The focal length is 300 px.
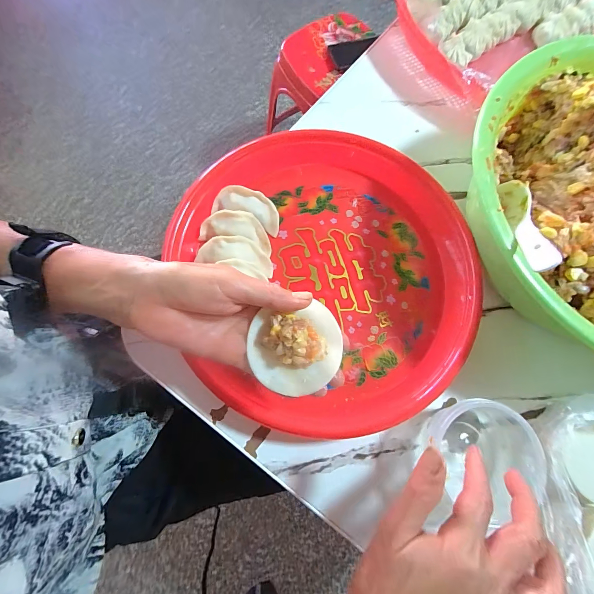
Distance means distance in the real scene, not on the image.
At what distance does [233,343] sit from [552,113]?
1.266 feet

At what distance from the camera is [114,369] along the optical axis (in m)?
0.313

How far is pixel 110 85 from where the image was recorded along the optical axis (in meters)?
1.162

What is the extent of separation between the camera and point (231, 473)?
424 mm

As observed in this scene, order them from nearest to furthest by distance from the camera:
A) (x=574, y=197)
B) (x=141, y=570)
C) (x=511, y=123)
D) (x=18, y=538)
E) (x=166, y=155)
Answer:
(x=18, y=538) → (x=574, y=197) → (x=511, y=123) → (x=141, y=570) → (x=166, y=155)

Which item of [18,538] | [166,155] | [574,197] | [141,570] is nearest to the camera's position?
[18,538]

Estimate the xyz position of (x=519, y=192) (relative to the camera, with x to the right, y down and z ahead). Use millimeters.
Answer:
(212, -99, 283)

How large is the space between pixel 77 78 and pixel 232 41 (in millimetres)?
645

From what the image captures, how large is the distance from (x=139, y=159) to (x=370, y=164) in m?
1.030

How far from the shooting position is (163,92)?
3.751ft

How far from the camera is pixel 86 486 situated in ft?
0.682

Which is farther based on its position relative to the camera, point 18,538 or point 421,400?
point 421,400

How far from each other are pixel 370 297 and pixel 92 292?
25.3cm

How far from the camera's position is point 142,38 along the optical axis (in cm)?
122.4

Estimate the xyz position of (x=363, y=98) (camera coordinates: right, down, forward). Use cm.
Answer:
(8.7, -25.9, 38.8)

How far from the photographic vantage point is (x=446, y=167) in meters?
0.373

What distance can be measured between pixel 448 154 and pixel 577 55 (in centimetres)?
13.3

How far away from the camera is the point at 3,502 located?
0.161m

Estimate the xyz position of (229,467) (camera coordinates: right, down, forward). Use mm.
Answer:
(-96, 242, 422)

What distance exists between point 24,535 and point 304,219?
327 mm

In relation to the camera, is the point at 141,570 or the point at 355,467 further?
the point at 141,570

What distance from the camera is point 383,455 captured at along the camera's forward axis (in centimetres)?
29.4

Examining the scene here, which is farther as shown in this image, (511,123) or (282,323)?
(511,123)
